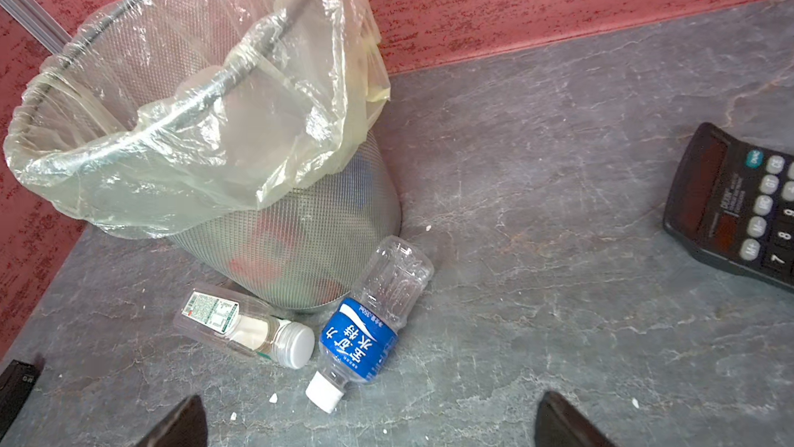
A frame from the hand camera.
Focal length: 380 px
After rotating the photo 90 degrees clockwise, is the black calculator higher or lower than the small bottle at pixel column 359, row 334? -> lower
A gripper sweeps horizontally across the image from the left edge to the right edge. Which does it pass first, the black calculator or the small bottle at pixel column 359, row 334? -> the small bottle
